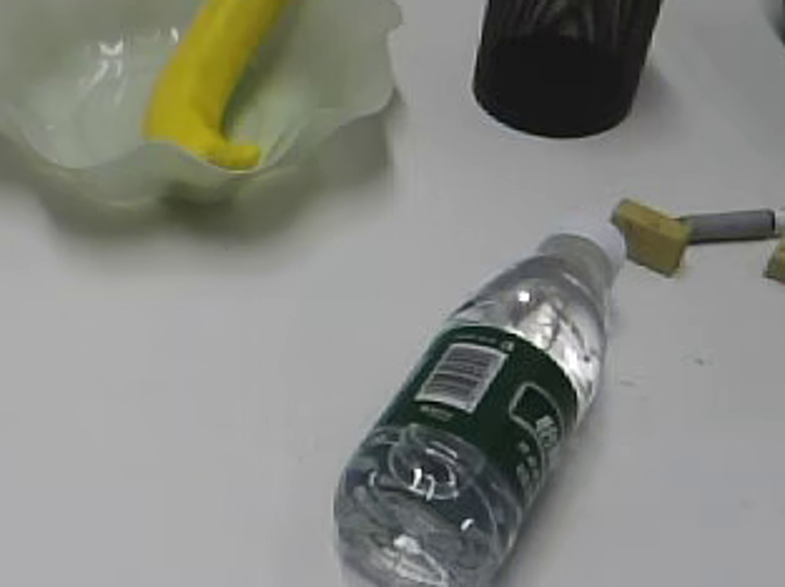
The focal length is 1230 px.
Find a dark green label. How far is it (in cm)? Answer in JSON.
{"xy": [482, 385], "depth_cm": 40.3}
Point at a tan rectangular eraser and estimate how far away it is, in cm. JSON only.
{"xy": [655, 239], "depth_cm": 51.3}
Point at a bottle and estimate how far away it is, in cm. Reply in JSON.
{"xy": [455, 460], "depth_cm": 38.3}
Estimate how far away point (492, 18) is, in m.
0.577
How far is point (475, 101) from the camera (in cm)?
60.9
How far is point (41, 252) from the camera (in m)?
0.536
